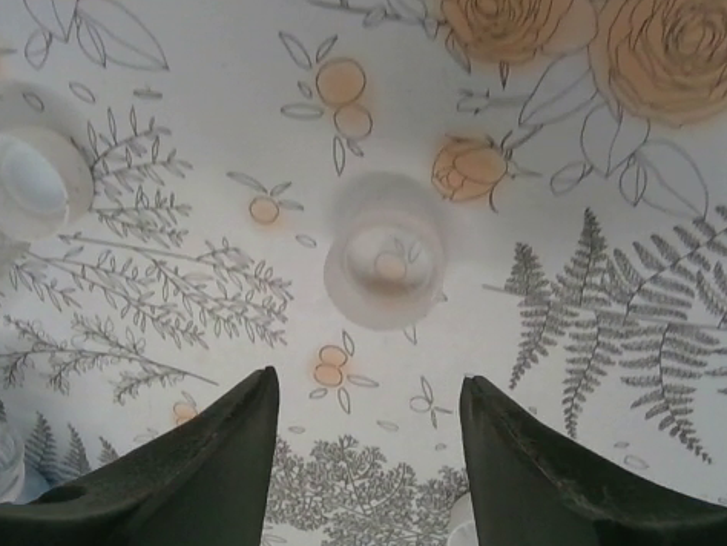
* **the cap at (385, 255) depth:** 17 cm.
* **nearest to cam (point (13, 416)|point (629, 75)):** Point (629, 75).
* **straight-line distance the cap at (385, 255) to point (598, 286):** 6 cm.
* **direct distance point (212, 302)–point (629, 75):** 13 cm.
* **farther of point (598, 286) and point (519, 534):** Point (598, 286).
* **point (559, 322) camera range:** 17 cm.
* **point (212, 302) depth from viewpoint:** 19 cm.
